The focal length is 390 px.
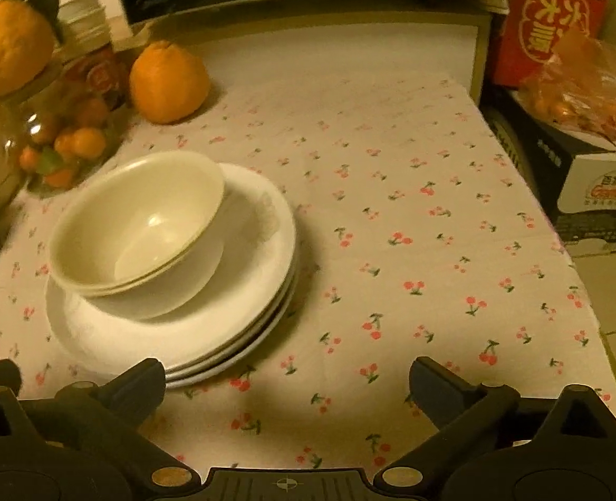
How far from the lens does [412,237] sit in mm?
290

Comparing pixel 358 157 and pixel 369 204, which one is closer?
pixel 369 204

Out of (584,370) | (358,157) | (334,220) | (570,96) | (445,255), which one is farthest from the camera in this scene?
(570,96)

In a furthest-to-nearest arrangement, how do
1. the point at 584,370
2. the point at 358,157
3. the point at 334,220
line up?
the point at 358,157, the point at 334,220, the point at 584,370

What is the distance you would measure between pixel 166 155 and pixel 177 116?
0.20 metres

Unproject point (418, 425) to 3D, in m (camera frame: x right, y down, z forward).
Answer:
(0.063, 0.096, 0.198)

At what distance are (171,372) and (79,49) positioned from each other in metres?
0.40

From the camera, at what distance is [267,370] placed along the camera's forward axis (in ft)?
0.75

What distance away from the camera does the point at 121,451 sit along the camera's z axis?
61 millimetres

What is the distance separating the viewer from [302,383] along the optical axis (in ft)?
0.72

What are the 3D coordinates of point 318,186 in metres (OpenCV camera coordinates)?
(0.009, -0.054, 0.331)

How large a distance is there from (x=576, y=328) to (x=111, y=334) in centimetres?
31.3

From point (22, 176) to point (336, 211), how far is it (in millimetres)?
369

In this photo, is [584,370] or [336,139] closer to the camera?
[584,370]

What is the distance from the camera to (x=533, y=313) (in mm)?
235

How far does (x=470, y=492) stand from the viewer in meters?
0.05

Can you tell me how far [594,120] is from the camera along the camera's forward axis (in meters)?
0.48

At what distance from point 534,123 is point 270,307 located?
0.57 m

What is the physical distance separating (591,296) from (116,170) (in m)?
0.74

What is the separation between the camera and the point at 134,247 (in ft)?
0.83

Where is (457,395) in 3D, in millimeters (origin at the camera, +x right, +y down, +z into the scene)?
(42, 39, 98)

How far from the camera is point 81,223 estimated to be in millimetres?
228

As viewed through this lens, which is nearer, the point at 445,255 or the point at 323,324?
the point at 323,324
